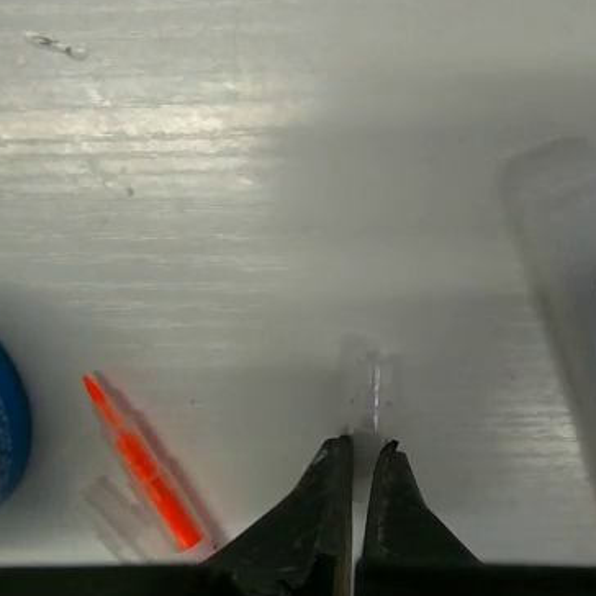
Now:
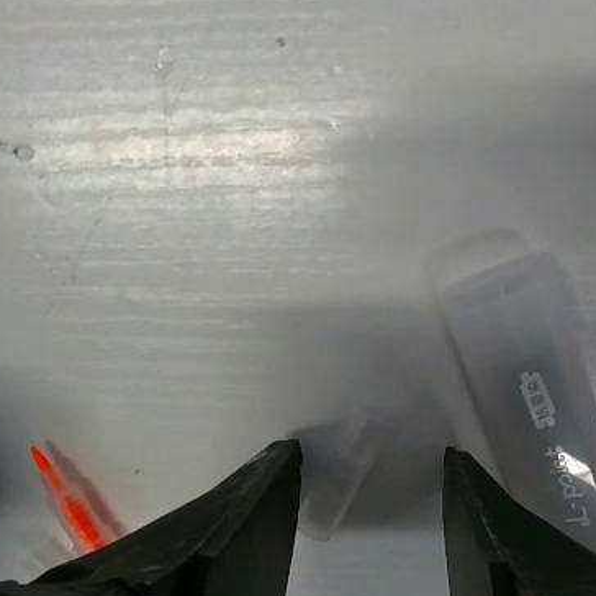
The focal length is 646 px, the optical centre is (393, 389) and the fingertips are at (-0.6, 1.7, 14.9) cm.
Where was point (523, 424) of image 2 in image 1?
out of view
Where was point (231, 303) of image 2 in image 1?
[297, 221]
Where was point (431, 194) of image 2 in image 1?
[508, 102]
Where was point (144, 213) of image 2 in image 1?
[207, 121]
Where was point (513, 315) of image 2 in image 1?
[591, 219]
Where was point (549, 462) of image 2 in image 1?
out of view
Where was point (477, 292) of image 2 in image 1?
[557, 196]
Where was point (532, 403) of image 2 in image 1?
out of view
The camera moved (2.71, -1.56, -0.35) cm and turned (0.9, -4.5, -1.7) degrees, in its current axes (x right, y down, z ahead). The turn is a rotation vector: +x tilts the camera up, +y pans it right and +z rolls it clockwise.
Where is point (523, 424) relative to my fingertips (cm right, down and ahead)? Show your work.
In image 1: out of view, so can't triangulate
Depth by eye ≈ 13.5 cm
Right of the camera = (x - centre x) · depth / focal length = (523 - 393) · 13.5 / 646 = 2.7 cm
Down from the camera = (y - centre y) · depth / focal length = (424 - 389) · 13.5 / 646 = 0.7 cm
From the fingertips = (right, down, depth) - fingertips = (2.7, 0.7, 13.5) - (-0.6, 1.7, 14.9) = (3.3, -1.0, -1.4) cm
Between the fingers? maybe
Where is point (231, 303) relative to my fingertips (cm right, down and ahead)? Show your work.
In image 1: (297, 221)
Lens distortion: small
Corrected for the turn = (297, 221) rotated by (-0.9, 4.5, 1.7) degrees = (353, 231)
Disparity in x = 353 - 231 = 122 px
Pixels from centre = 353 - 393 = -40 px
Depth = (focal length · move right - pixels from centre · move ahead) / disparity = (646 · 2.71 - (-40) · (-0.35)) / 122 = (1750.66 - 14) / 122 = 1736.66 / 122 = 14.2 cm
Right of the camera = (x - centre x) · depth / focal length = (231 - 393) · 14.2 / 646 = -3.6 cm
Down from the camera = (y - centre y) · depth / focal length = (303 - 389) · 14.2 / 646 = -1.9 cm
From the fingertips = (right, down, depth) - fingertips = (-3.6, -1.9, 14.2) - (-0.6, 1.7, 14.9) = (-3.0, -3.6, -0.7) cm
Between the fingers? no
